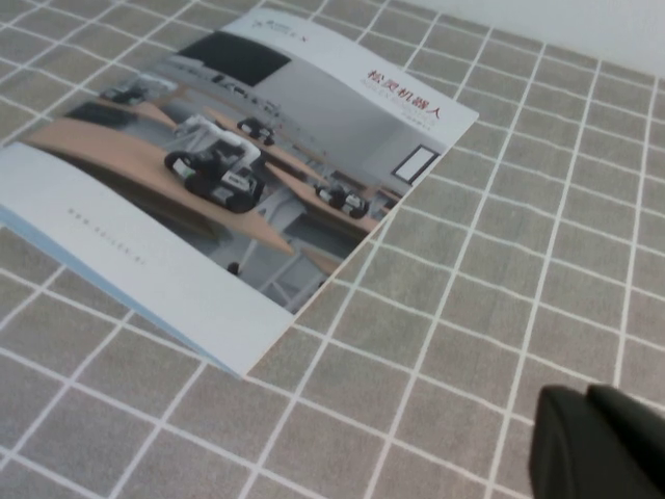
[request] Depth estimate for point <231, 97>, please. In inches, please. Round it.
[reply] 17 inches.
[request] Next, the distance between point <657, 425> and the book seen at <223, 156>. In inches, please. Round it.
[reply] 13 inches.
[request] Looking at this photo, what's the depth of point <574, 428>? In inches, please. Round it.
[reply] 4 inches.
[request] From where this photo was taken, how far away is the book seen at <223, 156>? In inches, please. Round it.
[reply] 15 inches.
[request] Quick one: depth of point <189, 246>? In inches, please. Round it.
[reply] 13 inches.
[request] For this image, determine the depth of point <127, 291>. In inches, please. Round it.
[reply] 13 inches.
[request] In this picture, how far from the camera is point <38, 50>? In inches, please. Round it.
[reply] 17 inches.
